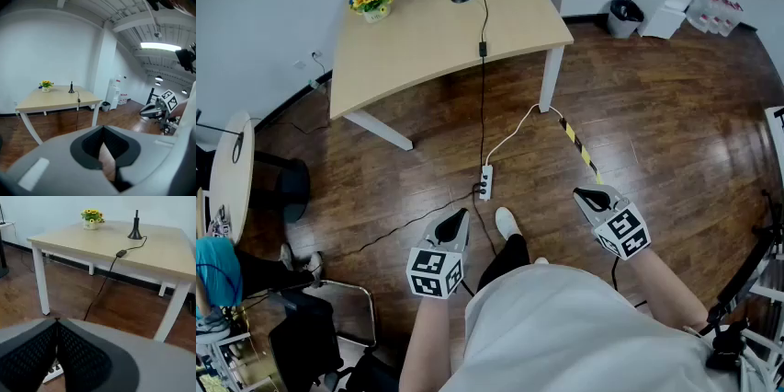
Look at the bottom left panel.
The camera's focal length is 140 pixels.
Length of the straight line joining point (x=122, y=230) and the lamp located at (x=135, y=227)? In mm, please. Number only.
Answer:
188
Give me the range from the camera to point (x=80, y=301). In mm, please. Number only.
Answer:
1348
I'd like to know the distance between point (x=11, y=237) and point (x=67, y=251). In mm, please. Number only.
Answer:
2362
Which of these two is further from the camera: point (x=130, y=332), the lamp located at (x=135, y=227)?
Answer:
point (x=130, y=332)
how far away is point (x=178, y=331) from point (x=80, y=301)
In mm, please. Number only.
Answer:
863
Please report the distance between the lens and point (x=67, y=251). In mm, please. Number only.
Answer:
687
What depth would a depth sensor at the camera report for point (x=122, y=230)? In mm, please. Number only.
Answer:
969
